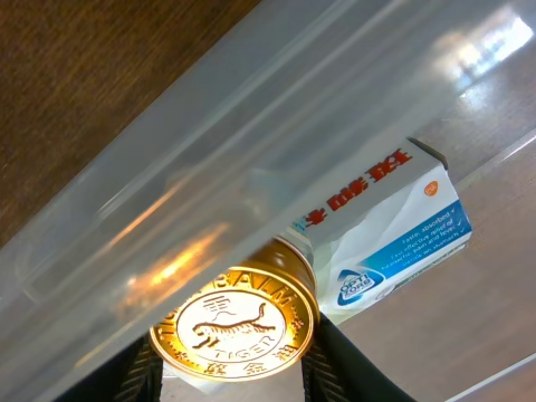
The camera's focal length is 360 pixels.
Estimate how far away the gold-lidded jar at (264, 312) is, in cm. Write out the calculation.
True span ≈ 3.9 cm
Endpoints: (184, 372), (314, 277)
Span in the image = √((314 − 184)² + (372 − 277)²) = 161 px
Distance from the camera = focal length × true span ÷ span in the image = 360 × 3.9 ÷ 161 = 8.7 cm
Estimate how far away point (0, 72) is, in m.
0.110
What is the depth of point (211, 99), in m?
0.123
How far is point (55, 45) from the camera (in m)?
0.108
